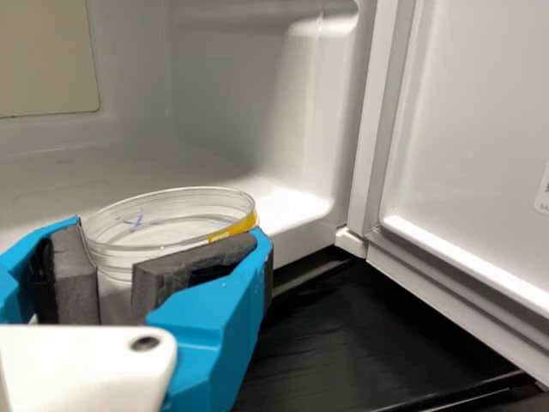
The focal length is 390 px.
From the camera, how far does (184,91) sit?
0.432 meters

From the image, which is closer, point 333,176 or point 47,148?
point 333,176

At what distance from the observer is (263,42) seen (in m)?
0.315

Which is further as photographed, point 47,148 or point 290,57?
point 47,148

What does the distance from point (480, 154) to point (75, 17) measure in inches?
15.15

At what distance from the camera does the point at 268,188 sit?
0.336m

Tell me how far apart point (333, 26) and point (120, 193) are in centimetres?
20.4

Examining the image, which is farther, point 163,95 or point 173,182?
point 163,95

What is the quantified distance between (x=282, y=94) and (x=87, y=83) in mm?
227

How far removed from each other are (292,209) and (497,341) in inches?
6.11

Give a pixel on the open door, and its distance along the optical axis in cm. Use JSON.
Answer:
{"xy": [462, 155], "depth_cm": 20.9}

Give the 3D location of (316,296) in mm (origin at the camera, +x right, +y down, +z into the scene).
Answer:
(36, 75, 310)

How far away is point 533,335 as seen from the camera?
0.186 meters

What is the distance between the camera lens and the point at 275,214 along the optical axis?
28.9 centimetres

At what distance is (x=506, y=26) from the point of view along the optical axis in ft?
0.580

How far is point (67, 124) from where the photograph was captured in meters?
0.410

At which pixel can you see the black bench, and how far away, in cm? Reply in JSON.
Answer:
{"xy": [361, 343], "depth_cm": 26.6}

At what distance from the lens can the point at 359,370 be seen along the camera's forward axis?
24.4cm

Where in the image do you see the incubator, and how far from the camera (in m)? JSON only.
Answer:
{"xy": [258, 104], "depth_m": 0.338}

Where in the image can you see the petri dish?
(171, 215)

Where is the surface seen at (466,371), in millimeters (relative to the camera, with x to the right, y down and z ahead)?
(123, 106, 245)
